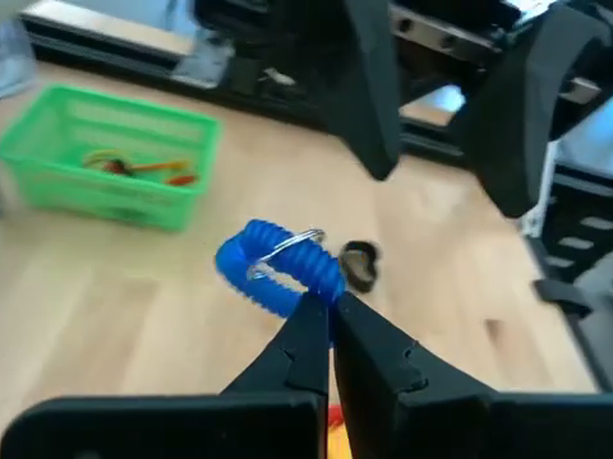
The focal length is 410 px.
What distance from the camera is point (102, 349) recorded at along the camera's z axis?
0.260 meters

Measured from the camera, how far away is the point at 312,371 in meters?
0.064

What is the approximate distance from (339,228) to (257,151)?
136mm

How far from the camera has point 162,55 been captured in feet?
1.733

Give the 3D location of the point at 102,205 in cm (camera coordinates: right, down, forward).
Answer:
(-16.2, -1.9, 32.1)

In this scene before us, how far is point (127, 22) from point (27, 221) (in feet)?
1.327

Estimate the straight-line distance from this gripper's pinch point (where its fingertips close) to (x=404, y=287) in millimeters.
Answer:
282

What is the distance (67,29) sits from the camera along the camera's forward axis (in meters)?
0.510

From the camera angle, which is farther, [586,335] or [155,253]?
[586,335]

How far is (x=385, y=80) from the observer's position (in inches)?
4.70

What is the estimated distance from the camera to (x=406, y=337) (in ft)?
0.256

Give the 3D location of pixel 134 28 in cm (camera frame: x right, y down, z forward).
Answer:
(-24.6, -28.8, 58.2)

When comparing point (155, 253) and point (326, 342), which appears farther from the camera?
point (155, 253)

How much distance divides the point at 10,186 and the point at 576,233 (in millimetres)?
707

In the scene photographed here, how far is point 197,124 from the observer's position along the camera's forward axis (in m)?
0.384

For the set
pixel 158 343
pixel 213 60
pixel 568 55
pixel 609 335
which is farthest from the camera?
pixel 609 335

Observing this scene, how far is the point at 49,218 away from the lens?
32.2 centimetres

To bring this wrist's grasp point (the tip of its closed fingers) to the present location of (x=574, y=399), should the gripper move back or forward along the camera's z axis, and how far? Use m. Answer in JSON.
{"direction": "back", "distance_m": 0.074}

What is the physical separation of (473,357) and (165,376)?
0.791 feet

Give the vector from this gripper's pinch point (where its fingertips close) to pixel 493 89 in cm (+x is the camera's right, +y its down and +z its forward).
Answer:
(6.5, -7.3, 4.9)

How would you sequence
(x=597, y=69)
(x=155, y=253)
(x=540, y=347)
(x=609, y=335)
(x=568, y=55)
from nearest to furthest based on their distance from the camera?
(x=568, y=55) < (x=597, y=69) < (x=155, y=253) < (x=540, y=347) < (x=609, y=335)

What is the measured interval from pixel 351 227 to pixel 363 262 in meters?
0.057

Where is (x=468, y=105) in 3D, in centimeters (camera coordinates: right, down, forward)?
(6.7, -5.2, 17.4)

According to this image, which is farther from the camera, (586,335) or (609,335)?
(609,335)

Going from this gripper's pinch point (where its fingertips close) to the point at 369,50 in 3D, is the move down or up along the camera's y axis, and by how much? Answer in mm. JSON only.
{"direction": "up", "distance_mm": 72}

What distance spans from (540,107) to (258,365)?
0.416ft

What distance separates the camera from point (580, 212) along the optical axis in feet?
1.967
